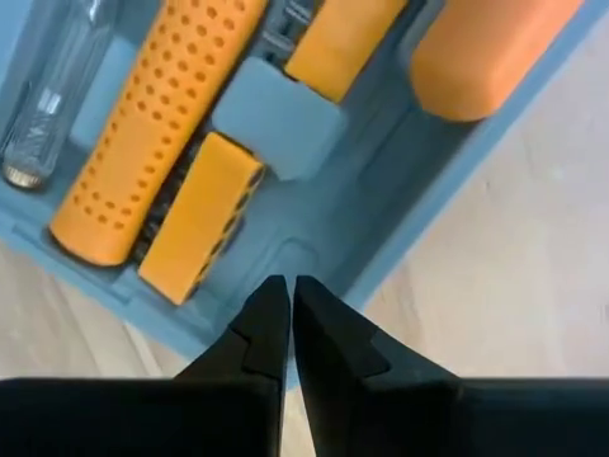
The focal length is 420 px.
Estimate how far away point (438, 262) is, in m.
0.131
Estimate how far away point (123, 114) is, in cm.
11.1
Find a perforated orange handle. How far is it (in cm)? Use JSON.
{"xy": [202, 31], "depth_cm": 10.5}
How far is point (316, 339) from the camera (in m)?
0.078
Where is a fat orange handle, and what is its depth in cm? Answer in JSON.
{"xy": [489, 37], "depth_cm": 8.6}
